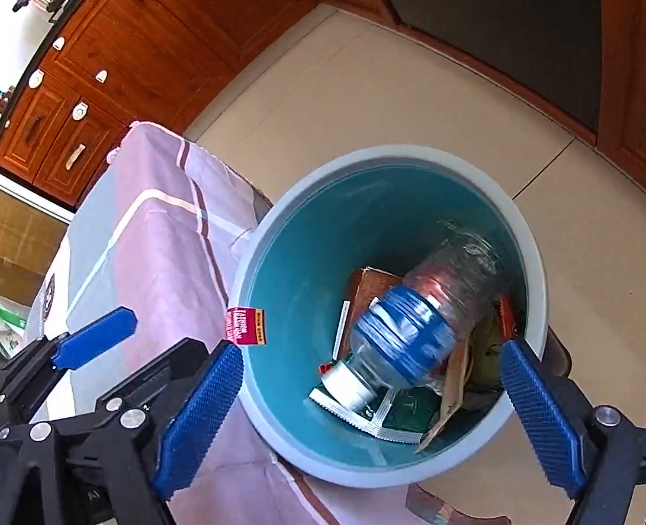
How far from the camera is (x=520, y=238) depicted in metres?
0.18

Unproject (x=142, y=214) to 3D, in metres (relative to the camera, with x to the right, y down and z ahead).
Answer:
(-0.184, -0.046, 0.335)

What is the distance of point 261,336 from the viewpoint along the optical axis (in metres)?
0.30

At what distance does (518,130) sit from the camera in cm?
63.6

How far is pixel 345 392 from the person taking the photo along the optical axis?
0.28 meters

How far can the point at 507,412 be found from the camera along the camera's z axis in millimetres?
156

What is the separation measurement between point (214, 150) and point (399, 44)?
0.73m

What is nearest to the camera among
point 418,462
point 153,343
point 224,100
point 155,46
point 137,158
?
point 418,462

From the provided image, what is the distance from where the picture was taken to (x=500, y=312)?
0.31 metres

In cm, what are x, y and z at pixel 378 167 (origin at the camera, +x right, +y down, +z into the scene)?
(4.0, -7.1, 26.4)

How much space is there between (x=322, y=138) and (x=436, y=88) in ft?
1.09

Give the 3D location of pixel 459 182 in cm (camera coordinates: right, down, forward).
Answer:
(8.8, -5.3, 22.1)

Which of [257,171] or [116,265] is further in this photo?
[257,171]

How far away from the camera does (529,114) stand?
63.1 cm

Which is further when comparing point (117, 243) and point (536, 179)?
point (536, 179)

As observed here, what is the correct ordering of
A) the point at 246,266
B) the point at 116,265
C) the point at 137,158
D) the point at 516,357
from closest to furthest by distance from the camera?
the point at 516,357, the point at 246,266, the point at 116,265, the point at 137,158

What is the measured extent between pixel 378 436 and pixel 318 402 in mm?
58

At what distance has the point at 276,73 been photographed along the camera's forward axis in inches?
47.55

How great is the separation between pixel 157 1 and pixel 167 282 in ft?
3.65

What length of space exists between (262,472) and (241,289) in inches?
5.67

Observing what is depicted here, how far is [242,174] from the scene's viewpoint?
3.566ft

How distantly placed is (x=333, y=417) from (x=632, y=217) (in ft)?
1.95

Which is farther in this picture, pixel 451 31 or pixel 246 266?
pixel 451 31
